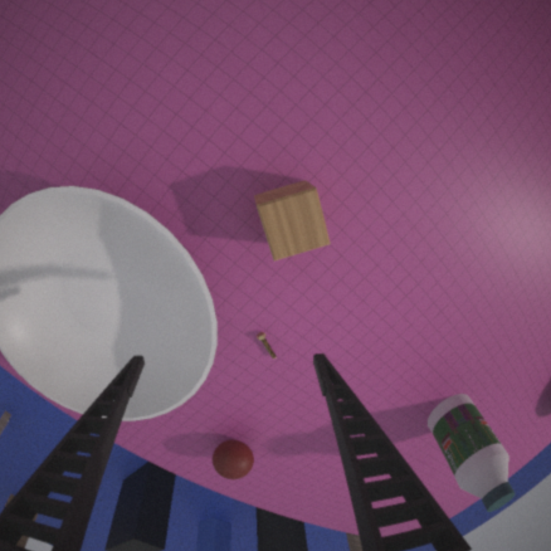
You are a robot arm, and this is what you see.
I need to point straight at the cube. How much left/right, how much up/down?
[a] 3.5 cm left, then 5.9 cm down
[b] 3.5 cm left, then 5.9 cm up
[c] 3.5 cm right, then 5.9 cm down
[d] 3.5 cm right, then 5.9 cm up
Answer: d
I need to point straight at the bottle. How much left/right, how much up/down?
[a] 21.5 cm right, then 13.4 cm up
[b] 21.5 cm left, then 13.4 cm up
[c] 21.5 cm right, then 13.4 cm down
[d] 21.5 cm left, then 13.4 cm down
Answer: c
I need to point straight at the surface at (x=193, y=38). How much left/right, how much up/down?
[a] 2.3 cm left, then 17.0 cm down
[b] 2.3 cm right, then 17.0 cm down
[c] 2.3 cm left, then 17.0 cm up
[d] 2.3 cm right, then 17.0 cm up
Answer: c
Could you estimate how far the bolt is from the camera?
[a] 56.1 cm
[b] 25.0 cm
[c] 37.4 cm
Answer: b
